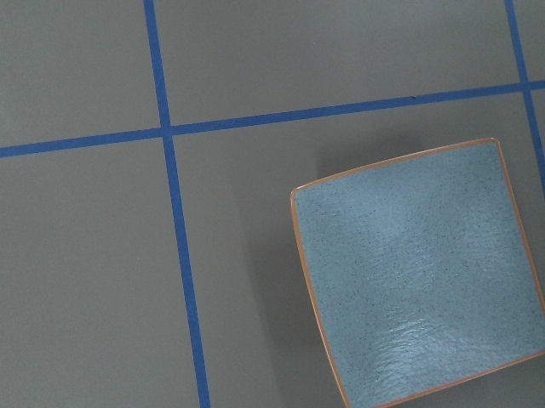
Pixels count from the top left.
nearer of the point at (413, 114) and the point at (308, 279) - the point at (308, 279)
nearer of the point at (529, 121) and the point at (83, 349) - the point at (83, 349)
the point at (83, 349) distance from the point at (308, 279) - 9.2 in
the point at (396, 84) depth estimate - 17.2 in
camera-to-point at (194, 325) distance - 15.8 in
